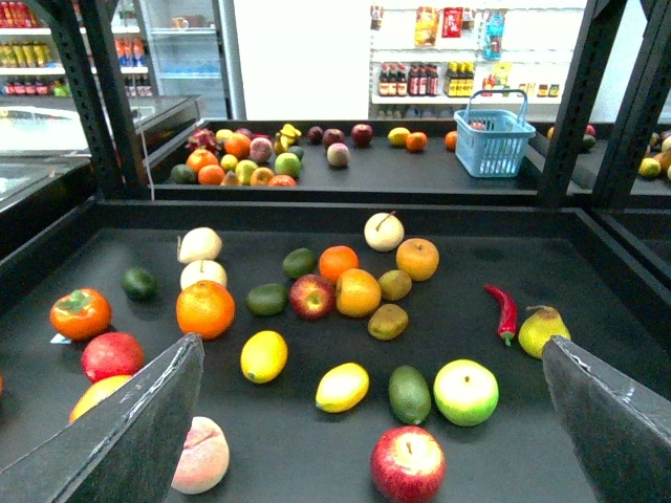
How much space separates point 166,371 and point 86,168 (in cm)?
114.2

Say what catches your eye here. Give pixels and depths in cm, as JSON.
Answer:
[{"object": "red apple", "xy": [407, 464], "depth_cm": 45.5}, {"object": "dark green avocado", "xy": [409, 393], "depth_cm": 55.4}, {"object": "blue basket", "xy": [493, 135], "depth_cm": 134.0}, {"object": "red chilli", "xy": [504, 309], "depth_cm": 73.9}]

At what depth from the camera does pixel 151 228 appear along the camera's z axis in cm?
105.1

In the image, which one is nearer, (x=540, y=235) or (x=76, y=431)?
(x=76, y=431)

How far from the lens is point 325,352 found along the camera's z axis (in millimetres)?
680

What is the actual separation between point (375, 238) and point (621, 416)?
34.41 inches

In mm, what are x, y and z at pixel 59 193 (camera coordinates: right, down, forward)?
(-632, -145, 946)

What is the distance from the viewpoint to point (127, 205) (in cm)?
102.7

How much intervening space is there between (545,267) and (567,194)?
28.2 cm

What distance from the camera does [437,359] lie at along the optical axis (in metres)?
0.666

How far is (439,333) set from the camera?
719 millimetres

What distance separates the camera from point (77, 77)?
0.865m

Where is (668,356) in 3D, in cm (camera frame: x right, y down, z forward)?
(54.1, 16.3, 67.2)

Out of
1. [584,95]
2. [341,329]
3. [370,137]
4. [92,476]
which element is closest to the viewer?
[92,476]

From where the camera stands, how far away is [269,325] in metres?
0.738

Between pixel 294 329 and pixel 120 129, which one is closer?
pixel 294 329

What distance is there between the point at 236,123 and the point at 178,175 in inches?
27.01

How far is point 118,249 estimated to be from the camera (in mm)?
967
